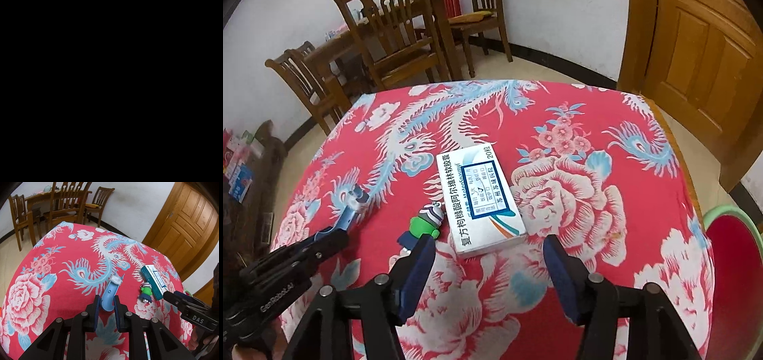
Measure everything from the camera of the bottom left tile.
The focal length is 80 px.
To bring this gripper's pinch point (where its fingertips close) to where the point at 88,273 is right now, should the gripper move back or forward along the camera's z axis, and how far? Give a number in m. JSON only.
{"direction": "forward", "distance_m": 0.033}

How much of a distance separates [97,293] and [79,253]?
106 mm

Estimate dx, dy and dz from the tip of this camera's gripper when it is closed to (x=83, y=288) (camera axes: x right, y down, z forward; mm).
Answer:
(-41, -12, 11)

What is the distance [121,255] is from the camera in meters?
0.231

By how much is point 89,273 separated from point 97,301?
7.9 centimetres

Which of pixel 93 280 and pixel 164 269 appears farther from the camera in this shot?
pixel 164 269

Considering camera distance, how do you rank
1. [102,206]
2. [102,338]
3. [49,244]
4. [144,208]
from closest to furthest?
[102,338]
[49,244]
[144,208]
[102,206]

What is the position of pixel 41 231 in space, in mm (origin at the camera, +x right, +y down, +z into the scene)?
(-1228, -829, 1051)

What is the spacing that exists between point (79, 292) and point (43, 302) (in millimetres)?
65

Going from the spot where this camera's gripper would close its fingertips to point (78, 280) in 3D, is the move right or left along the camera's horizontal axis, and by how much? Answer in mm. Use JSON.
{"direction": "left", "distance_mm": 53}

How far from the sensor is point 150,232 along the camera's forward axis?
3.419 feet

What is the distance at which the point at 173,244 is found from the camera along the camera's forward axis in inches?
41.53

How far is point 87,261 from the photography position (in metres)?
0.180

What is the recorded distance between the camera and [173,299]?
11.3cm

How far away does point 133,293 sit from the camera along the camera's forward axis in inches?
6.55

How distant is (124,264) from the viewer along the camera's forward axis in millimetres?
211

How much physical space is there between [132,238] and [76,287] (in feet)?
4.829

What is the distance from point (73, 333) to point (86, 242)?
21.9 cm

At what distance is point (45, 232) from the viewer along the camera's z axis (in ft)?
3.448

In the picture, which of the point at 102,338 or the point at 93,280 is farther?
the point at 93,280

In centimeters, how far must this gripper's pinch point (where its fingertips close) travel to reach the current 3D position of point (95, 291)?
2.6

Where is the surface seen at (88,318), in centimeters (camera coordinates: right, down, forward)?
(-1.8, 4.0, 7.1)

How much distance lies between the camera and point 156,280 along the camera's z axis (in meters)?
0.174

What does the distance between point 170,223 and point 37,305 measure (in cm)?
170.8

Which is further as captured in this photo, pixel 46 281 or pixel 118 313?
pixel 46 281

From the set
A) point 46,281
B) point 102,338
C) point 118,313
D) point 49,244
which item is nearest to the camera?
point 118,313

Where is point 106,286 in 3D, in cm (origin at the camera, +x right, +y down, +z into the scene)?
(-0.3, 2.1, 15.7)
